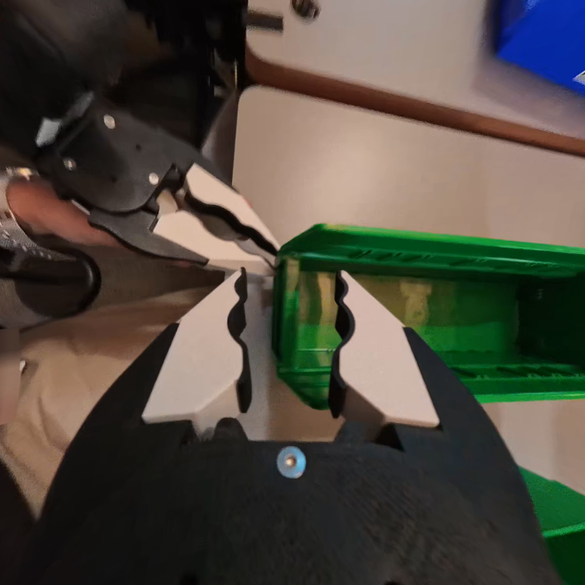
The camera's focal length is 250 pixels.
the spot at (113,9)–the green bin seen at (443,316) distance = 32.2 centimetres
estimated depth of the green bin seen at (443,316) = 27.0 centimetres
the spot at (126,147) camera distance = 16.0 centimetres
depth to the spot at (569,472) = 32.2 centimetres
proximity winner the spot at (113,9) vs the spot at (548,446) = the spot at (113,9)
